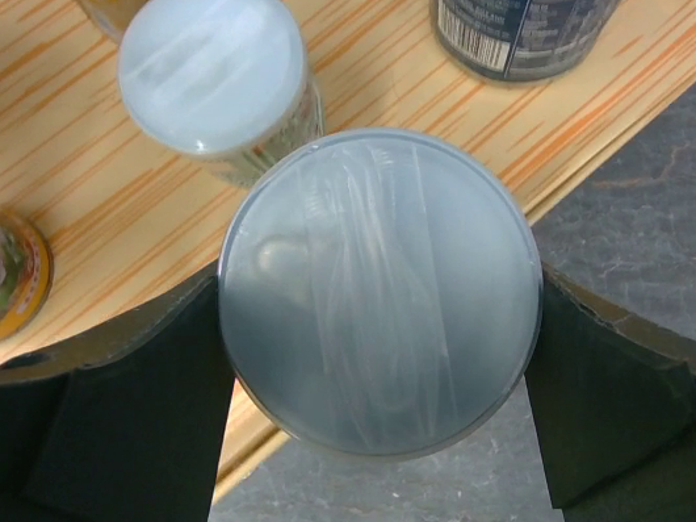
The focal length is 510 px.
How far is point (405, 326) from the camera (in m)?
0.118
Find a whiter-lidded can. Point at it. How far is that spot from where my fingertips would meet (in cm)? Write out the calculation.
Where the fingertips would meet: pixel (379, 268), depth ≈ 14.9 cm
Whiter-lidded can: pixel (216, 78), depth ≈ 18.2 cm
Ahead = object depth − fingertip depth = 18.2 − 14.9 = 3.3 cm
Right of the fingertips ≈ -5.9 cm
Down from the fingertips ≈ -6.4 cm
Total distance = √(ahead² + right² + down²) = √(3.3² + (-5.9)² + (-6.4)²) = 9.3 cm
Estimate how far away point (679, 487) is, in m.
0.068
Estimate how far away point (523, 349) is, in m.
0.118
